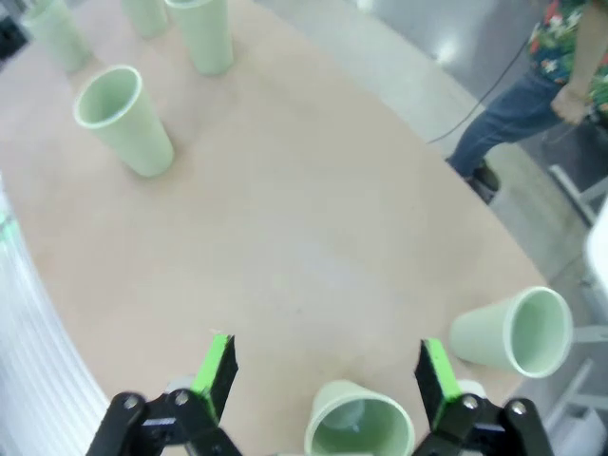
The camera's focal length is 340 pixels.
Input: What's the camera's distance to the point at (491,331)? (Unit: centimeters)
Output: approximately 29.9 cm
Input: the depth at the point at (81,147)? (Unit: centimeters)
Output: approximately 47.6 cm
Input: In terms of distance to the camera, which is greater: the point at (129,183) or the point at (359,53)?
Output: the point at (359,53)
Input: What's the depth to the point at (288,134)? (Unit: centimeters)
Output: approximately 48.4 cm
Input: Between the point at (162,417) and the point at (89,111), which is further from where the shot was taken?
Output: the point at (89,111)
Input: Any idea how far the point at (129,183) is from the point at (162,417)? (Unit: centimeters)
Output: approximately 45.6 cm
